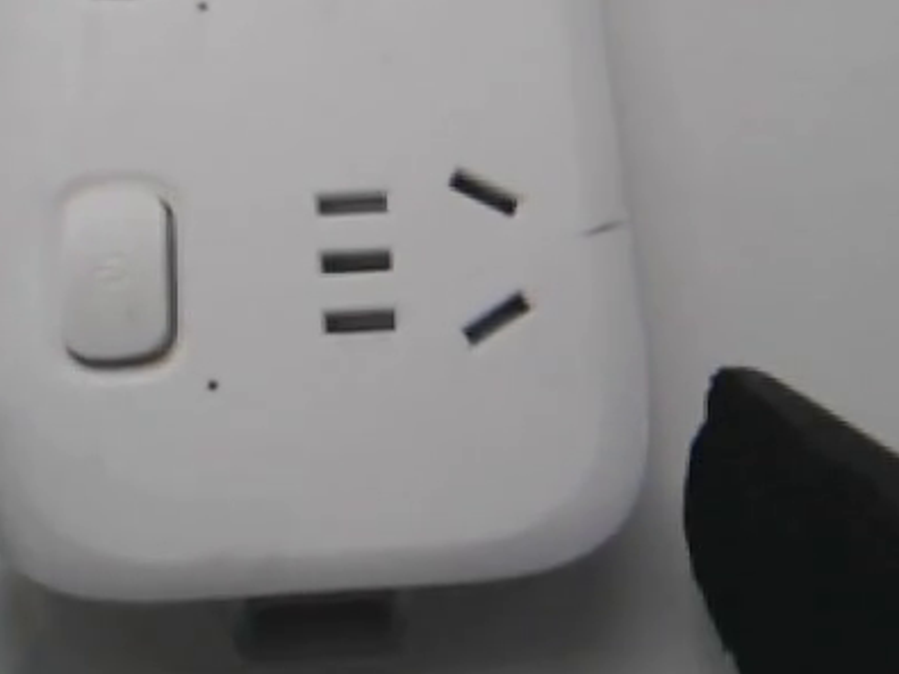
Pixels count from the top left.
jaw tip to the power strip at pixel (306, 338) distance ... 0.019 m
